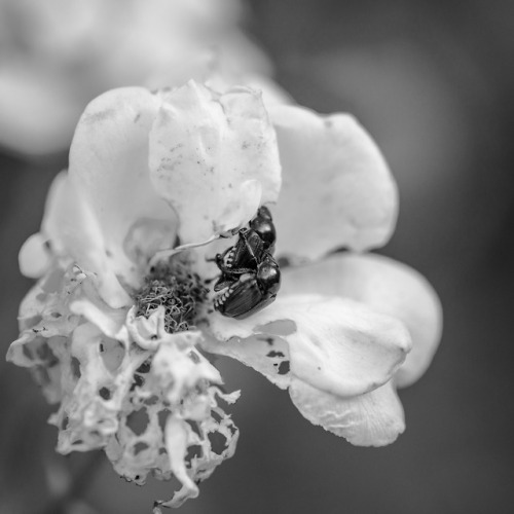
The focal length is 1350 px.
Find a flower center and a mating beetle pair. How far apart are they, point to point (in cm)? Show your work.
Flower center: at (173, 294), depth ≈ 20.7 cm
Mating beetle pair: at (249, 269), depth ≈ 20.0 cm
Gap in the image plane ≈ 1.2 cm
Depth gap = 20.7 - 20.0 = 0.7 cm
Distance = sqrt(gap in the image plane^2 + depth gap^2) = sqrt(1.2^2 + 0.7^2) = 1.4 cm
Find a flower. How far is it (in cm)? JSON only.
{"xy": [169, 269], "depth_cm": 21.1}
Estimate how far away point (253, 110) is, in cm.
20.2
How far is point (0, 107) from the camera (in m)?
0.270
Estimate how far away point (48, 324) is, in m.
0.193
